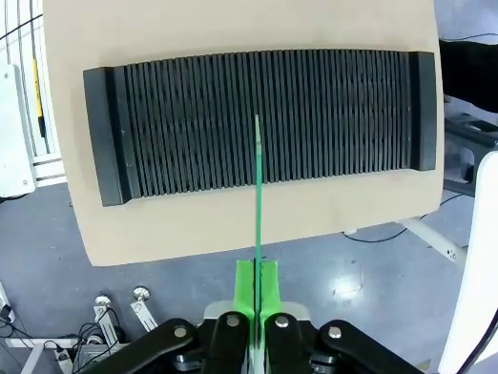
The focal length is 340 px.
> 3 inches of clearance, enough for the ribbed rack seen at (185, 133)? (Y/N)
N
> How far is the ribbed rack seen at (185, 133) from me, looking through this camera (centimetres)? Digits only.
43.3
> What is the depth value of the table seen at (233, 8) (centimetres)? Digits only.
41.8
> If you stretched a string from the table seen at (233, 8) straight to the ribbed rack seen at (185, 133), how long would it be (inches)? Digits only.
7.2
